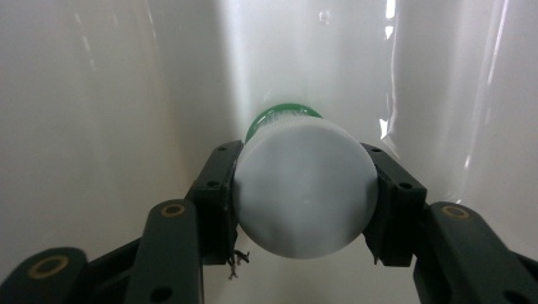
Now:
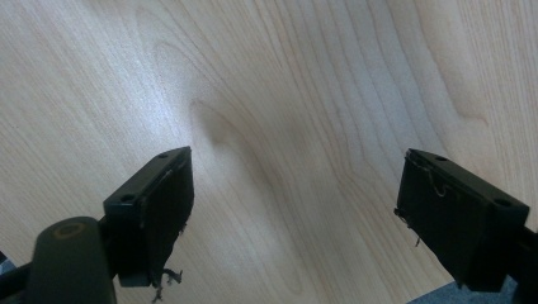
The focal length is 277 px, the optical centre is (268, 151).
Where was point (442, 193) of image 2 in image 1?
on the gripper
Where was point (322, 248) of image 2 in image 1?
out of view
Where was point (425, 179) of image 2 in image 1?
on the gripper
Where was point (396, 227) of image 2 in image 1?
out of view
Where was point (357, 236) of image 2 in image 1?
out of view
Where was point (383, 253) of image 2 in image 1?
out of view
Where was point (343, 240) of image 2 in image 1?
out of view
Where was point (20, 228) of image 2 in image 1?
out of view
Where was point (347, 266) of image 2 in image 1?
out of view
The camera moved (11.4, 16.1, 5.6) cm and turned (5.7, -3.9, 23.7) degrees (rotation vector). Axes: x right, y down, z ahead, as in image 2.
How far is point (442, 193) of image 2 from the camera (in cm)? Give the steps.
Match in image 1: it moves with the camera, so can't triangulate
Depth by eye ≈ 7.8 cm
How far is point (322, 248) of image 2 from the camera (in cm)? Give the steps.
Match in image 1: out of view, so can't triangulate
Depth by eye ≈ 15.9 cm
